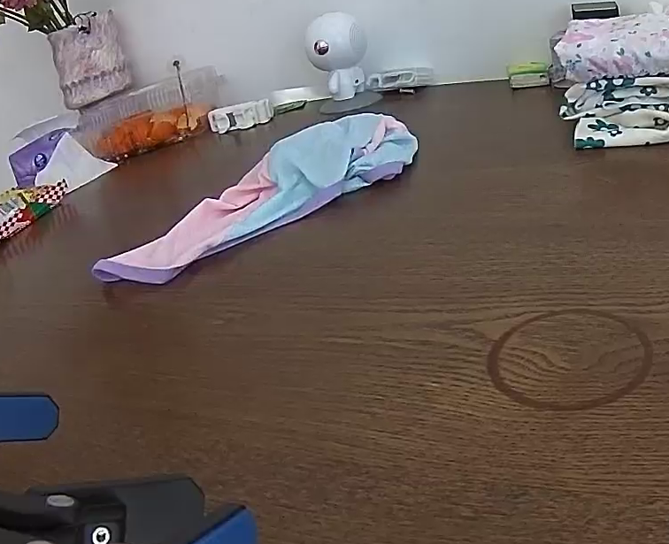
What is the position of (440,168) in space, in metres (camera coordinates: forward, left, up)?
(0.572, -0.091, 0.092)

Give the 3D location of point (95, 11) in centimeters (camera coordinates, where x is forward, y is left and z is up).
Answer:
(112.8, 46.8, 49.4)

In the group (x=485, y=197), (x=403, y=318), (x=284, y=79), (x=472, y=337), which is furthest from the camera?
(x=284, y=79)

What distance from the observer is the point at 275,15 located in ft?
3.160

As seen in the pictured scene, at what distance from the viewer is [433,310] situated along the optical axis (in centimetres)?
36.5

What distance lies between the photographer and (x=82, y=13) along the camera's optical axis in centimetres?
106.1

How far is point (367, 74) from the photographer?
93.6 centimetres

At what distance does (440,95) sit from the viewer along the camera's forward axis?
821mm

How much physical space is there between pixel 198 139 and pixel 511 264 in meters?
0.686

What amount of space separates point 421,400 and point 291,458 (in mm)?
66

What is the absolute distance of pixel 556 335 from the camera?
1.027 feet

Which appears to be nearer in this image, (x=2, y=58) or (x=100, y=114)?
(x=100, y=114)

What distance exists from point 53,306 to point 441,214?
0.341m

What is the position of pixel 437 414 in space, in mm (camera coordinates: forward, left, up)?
(287, -45, -63)

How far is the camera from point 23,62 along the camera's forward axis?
4.427 feet

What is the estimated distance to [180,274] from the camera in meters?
0.514

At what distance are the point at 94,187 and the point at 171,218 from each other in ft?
1.016

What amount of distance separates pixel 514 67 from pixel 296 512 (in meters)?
0.696

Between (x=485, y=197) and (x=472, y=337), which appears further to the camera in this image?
(x=485, y=197)

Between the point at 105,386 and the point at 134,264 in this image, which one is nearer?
the point at 105,386

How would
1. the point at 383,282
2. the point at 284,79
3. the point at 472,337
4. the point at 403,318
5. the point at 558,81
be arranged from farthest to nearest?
the point at 284,79
the point at 558,81
the point at 383,282
the point at 403,318
the point at 472,337

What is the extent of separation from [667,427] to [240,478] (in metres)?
0.187

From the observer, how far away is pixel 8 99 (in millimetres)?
1439
